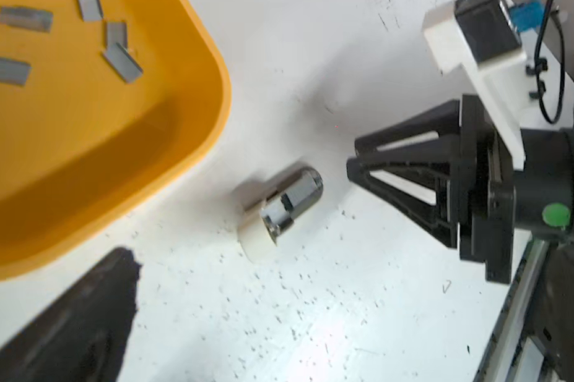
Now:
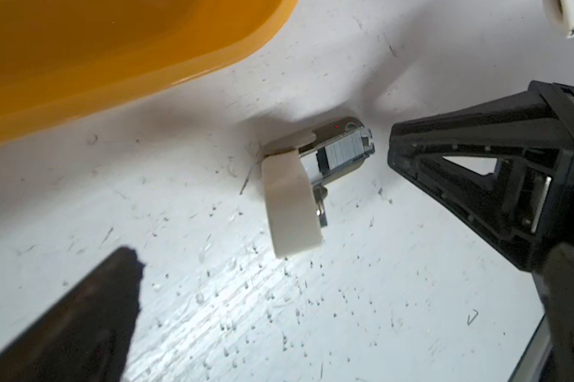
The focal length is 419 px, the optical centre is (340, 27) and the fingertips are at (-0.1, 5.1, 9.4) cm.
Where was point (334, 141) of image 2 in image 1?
[292, 187]
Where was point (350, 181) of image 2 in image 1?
[316, 211]
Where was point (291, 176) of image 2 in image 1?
[259, 216]
